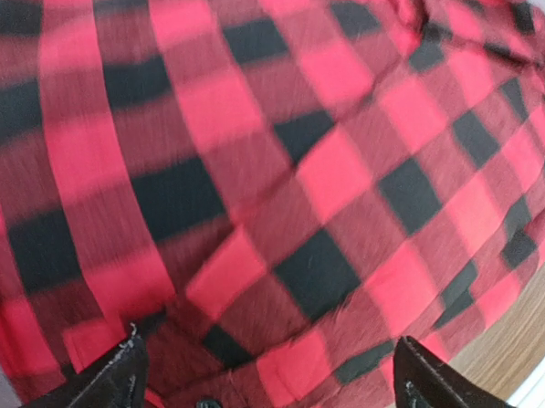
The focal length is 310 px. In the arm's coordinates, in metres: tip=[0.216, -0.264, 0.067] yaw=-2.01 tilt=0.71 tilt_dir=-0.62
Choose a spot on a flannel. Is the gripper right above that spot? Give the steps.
Flannel: pixel (290, 166)
Where the gripper would land: (256, 335)
Offset right in the picture ≈ 0.017 m
Offset up in the picture ≈ 0.085 m
Picture right, in the arm's axes = (cos(yaw), sin(yaw)) = (cos(-2.01), sin(-2.01)) = (-0.425, -0.905)
Picture up, in the arm's axes = (-sin(yaw), cos(yaw)) = (0.905, -0.425)
Move = offset right · picture right + offset up · picture up = 0.017 · (-0.425, -0.905) + 0.085 · (0.905, -0.425) = (0.070, -0.052) m
Goal = tip + move = (0.216, -0.264) + (0.070, -0.052) = (0.286, -0.316) m
Length of the move = √(0.070² + (-0.052)²) = 0.087 m
Lined up (within 0.02 m)? 0.087 ≥ 0.02, so no
